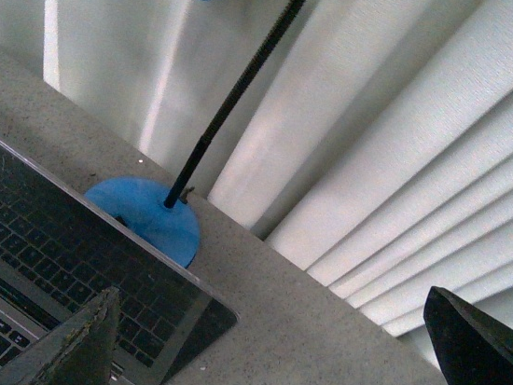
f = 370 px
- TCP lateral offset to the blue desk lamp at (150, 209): Left: 106 millimeters.
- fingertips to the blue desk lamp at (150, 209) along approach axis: 288 millimeters.
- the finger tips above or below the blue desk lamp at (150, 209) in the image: Below.
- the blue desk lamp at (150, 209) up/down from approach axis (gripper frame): Down: 132 millimeters.
